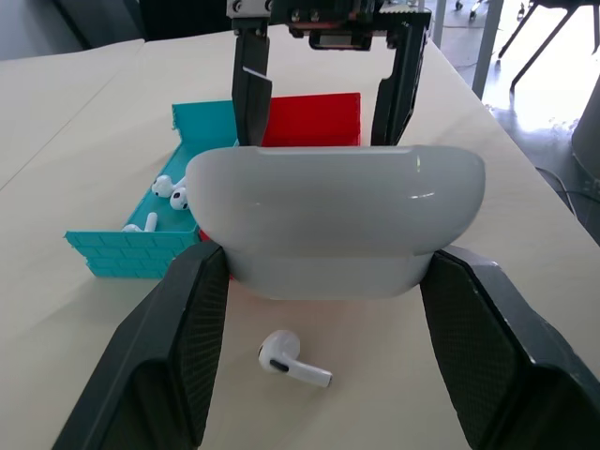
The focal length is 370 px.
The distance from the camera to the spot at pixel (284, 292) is nine centimetres.
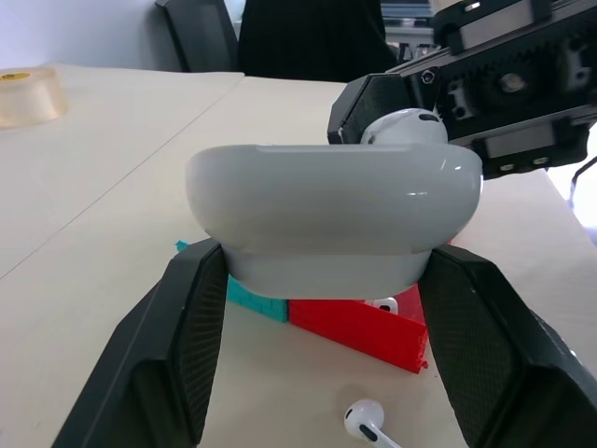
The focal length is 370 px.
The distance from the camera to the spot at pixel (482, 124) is thirteen centimetres.
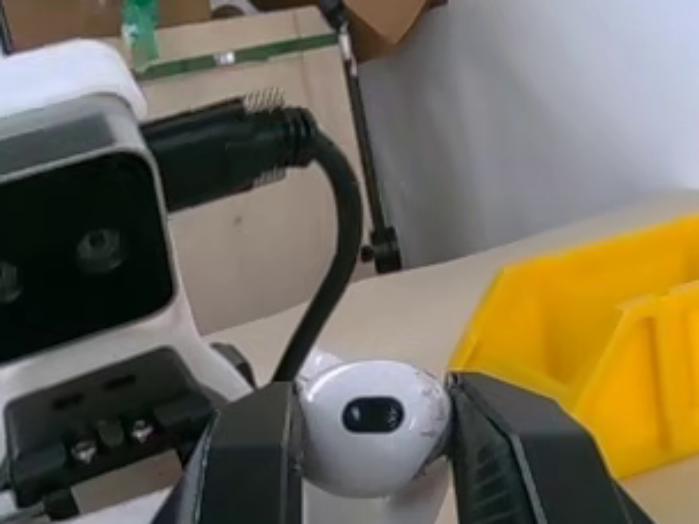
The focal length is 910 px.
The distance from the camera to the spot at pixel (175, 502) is seven centimetres.
